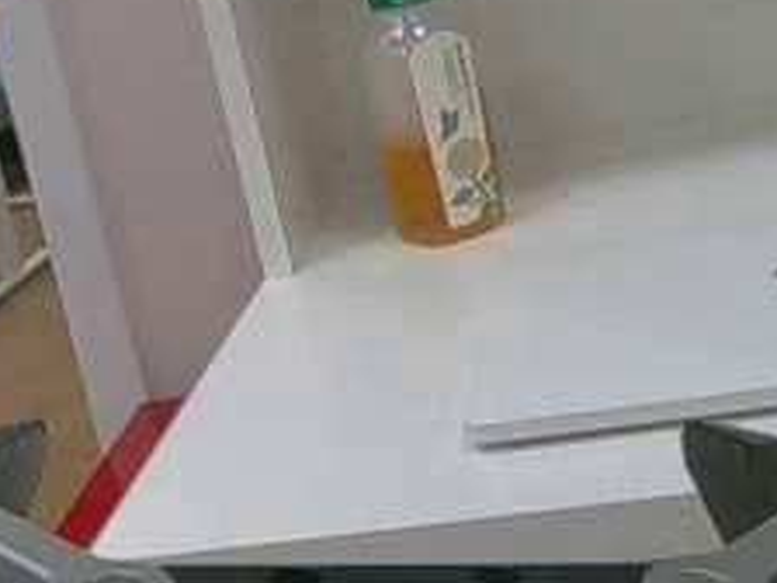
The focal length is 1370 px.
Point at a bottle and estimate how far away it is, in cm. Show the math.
Location: (442, 168)
Edge pixels: (368, 86), (474, 66)
Size in pixels = √((474 - 368)² + (86 - 66)²) = 108 px
Real size ≈ 6.3 cm
Depth = focal length × real size / size in pixels = 1370 × 6.3 / 108 = 79.9 cm
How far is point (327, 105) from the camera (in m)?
1.015
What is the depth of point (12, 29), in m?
1.069
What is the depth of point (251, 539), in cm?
49.7
